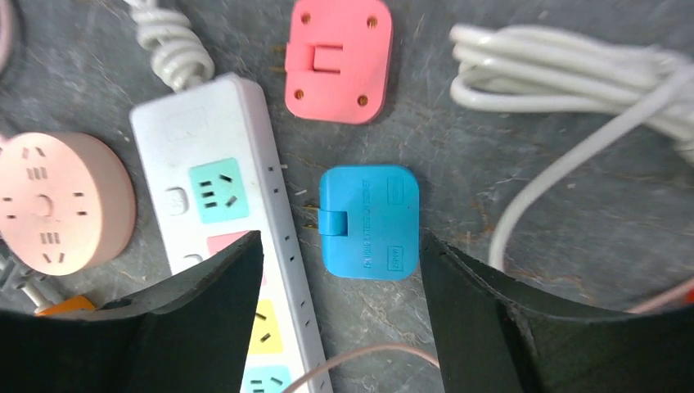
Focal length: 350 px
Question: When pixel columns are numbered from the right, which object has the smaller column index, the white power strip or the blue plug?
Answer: The blue plug

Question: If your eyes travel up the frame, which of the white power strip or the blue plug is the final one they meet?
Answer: The white power strip

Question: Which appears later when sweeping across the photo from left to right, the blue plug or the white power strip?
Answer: The blue plug

